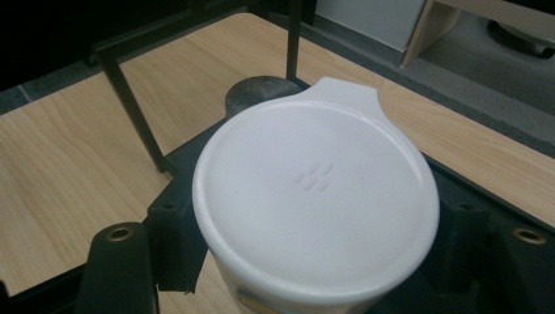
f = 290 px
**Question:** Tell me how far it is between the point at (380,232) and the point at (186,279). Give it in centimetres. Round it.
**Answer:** 5 centimetres

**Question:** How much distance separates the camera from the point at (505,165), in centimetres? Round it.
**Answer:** 33 centimetres

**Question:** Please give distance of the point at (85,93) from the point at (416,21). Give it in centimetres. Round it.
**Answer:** 153 centimetres

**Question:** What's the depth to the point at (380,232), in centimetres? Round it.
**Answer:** 6 centimetres

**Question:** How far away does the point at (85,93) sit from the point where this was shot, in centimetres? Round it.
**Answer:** 40 centimetres

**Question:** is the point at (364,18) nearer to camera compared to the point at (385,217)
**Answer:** no

